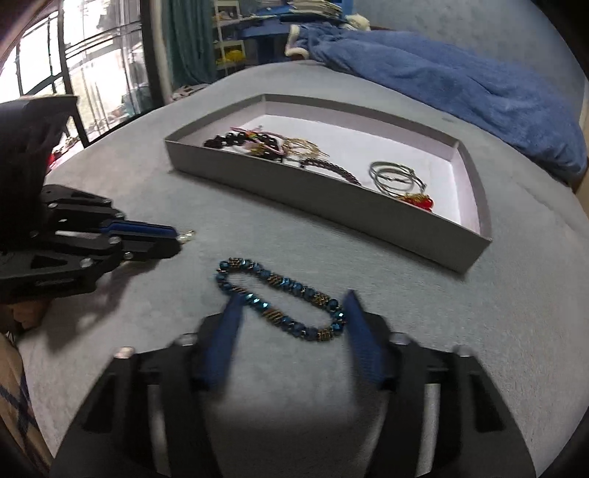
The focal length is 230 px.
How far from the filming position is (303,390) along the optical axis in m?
0.088

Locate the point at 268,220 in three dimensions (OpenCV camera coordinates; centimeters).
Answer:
(-1.7, -1.5, 16.0)

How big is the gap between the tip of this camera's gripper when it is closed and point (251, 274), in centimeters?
3.0

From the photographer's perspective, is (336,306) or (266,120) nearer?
(336,306)

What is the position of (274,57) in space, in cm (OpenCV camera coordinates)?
(-15.0, -159.1, 147.1)

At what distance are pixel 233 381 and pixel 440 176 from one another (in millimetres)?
264

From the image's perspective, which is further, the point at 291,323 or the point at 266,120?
the point at 266,120

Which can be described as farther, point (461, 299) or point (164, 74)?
point (164, 74)

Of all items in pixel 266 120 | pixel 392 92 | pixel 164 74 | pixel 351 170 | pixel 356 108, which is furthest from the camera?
pixel 164 74

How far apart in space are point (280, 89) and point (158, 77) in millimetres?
1810

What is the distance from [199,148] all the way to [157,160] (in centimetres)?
11.5

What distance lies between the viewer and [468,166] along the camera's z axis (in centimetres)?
17.7

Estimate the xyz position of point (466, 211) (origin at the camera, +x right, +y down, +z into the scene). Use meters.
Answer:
(0.155, -0.026, 0.157)

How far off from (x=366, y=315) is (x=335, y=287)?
0.109 feet

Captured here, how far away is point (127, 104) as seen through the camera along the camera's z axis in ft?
4.586

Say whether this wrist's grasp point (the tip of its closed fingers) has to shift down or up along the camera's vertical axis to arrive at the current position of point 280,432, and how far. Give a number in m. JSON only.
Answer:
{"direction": "down", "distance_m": 0.048}

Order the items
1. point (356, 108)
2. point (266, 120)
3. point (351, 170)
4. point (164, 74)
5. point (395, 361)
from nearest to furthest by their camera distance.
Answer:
point (395, 361) → point (351, 170) → point (356, 108) → point (266, 120) → point (164, 74)

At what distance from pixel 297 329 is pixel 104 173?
0.322 metres

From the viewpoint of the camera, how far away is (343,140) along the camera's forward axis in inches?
9.81

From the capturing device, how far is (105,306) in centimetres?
10.8

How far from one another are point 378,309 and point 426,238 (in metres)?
0.055

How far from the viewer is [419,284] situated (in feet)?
0.411

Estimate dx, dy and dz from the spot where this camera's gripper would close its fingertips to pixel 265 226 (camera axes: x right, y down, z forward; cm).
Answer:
(-1.9, -4.7, 2.7)

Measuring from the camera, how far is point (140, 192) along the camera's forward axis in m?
0.189

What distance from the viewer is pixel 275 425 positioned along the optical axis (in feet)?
0.248

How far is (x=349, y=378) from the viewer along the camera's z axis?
9.1cm

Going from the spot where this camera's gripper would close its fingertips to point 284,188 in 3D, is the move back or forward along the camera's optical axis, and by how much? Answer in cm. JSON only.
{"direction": "forward", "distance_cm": 2.8}
